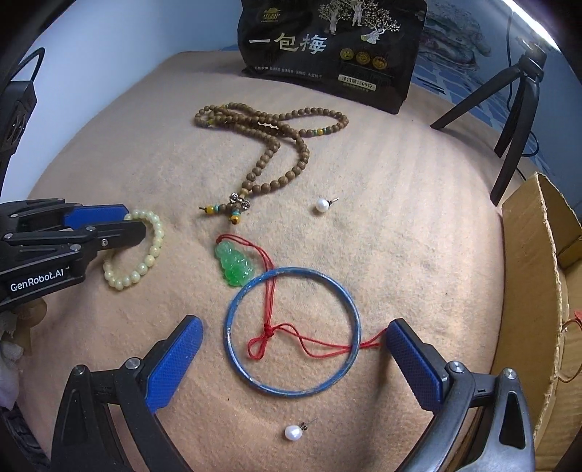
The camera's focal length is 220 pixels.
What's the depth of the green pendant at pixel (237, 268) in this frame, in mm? It's roughly 125 mm from the lens.
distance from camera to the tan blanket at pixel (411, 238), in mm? It's 134 mm away.
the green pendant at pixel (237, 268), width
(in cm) 1.5 cm wide.
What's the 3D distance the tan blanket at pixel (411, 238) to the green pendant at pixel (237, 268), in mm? Close to 112 mm.
